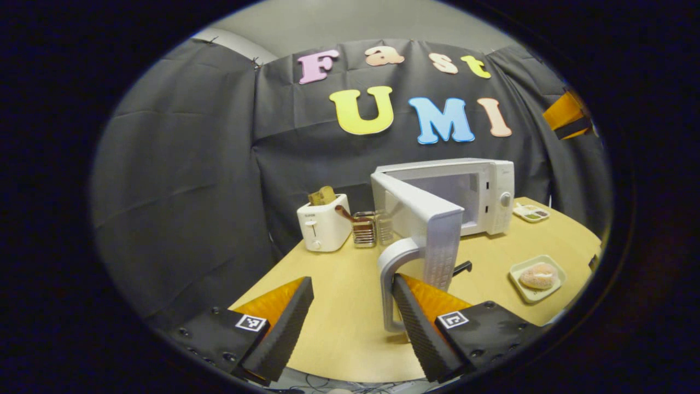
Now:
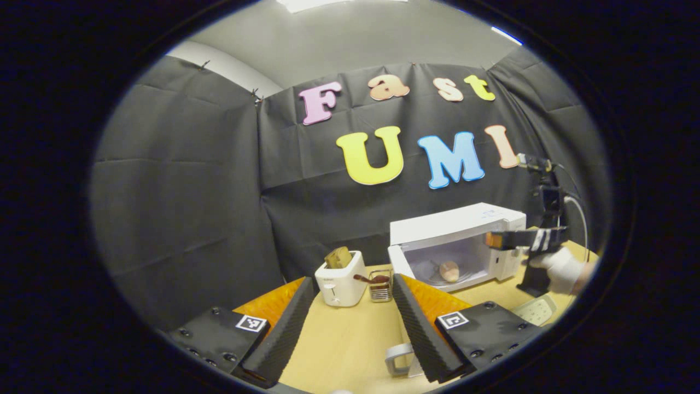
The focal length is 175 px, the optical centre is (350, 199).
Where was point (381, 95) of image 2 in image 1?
[376, 61]
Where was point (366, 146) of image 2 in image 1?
[358, 101]
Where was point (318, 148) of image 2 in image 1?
[311, 102]
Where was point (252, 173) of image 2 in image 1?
[246, 125]
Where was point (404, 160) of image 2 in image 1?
[395, 115]
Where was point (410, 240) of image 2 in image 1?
[394, 169]
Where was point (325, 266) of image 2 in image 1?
[308, 205]
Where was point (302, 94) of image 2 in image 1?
[300, 59]
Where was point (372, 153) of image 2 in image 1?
[363, 107]
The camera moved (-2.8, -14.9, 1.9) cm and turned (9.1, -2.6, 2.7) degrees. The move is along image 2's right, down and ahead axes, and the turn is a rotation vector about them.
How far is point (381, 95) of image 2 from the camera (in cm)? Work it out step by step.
Match in image 1: (376, 61)
Lens distortion: too large to triangulate
Depth by eye ≈ 90.9 cm
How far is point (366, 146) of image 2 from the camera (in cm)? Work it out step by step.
Match in image 1: (358, 101)
Lens distortion: too large to triangulate
Depth by eye ≈ 89.2 cm
